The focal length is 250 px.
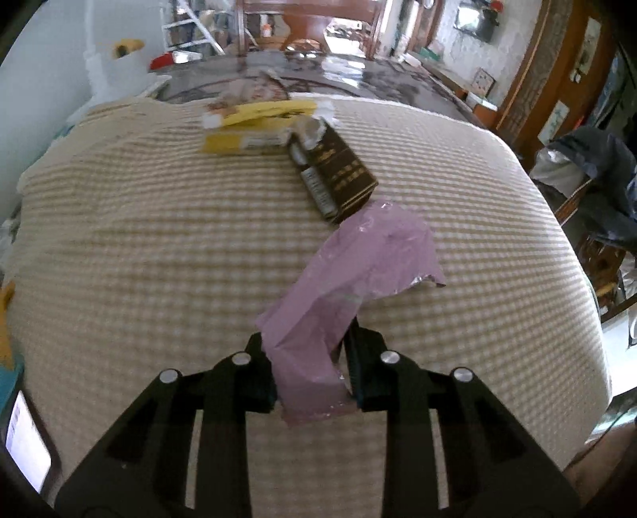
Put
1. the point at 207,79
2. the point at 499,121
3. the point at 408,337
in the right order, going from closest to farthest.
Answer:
the point at 408,337 → the point at 207,79 → the point at 499,121

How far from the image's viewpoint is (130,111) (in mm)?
227

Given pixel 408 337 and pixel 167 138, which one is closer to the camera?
pixel 408 337

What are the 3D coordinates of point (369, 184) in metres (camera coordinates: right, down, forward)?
(0.040, -0.049, 0.176)

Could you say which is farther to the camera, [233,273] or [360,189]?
[360,189]

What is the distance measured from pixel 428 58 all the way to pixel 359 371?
3.973 m

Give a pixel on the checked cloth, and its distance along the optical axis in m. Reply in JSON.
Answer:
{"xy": [159, 259], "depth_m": 0.149}

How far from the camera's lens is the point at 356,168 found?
0.587 ft

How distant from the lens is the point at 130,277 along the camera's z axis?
138 mm

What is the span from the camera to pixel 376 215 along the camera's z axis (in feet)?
0.371

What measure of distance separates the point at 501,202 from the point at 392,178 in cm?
15.0

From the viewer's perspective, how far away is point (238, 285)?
147mm

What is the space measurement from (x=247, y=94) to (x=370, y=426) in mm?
283

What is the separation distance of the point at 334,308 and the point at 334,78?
1.407 feet

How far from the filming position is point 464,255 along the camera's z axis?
0.582 ft

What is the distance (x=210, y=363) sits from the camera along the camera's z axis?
4.70 inches

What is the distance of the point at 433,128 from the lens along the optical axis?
29.3 centimetres

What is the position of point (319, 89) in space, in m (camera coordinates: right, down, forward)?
(0.005, -0.248, 0.323)
